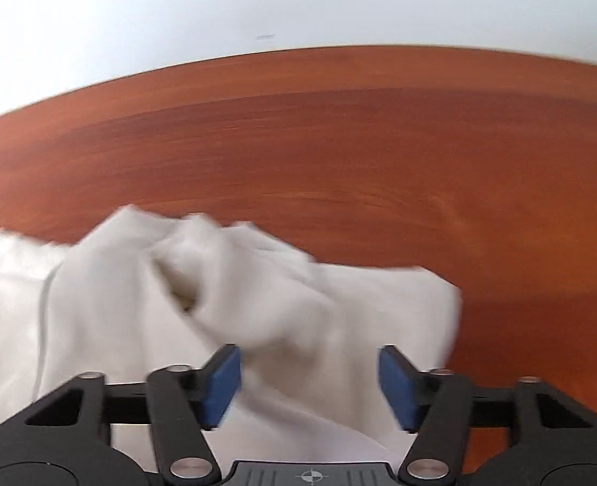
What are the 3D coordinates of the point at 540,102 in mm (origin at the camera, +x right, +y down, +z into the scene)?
(256, -153, 352)

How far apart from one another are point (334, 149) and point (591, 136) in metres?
0.26

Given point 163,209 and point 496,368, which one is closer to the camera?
point 496,368

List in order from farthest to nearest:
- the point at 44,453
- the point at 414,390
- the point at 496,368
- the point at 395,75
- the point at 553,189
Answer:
the point at 395,75, the point at 553,189, the point at 496,368, the point at 414,390, the point at 44,453

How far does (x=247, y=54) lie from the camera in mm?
452

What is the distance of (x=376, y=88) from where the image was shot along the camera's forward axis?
0.39 metres

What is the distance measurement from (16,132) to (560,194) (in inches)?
27.94

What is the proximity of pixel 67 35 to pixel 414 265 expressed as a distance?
499mm

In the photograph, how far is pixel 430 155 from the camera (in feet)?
1.05

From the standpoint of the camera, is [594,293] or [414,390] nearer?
[414,390]

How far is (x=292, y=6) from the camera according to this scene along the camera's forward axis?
0.40 metres

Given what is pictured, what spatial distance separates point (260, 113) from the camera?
387 millimetres

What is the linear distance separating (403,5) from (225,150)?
25.8 cm

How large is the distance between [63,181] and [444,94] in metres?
0.42

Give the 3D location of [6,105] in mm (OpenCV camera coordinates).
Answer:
(-470, -223, 488)

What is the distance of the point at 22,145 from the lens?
47.1cm

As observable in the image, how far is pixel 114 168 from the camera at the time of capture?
0.39 meters

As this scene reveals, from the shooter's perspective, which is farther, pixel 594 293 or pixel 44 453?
pixel 594 293

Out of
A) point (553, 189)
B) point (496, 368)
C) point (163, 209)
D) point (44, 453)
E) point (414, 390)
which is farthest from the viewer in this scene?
point (163, 209)

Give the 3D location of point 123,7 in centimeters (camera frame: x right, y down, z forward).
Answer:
(-21.3, -28.2, 38.7)

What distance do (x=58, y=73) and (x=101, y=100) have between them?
3.49 inches

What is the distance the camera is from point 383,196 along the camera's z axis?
0.30 metres

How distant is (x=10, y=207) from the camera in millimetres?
396
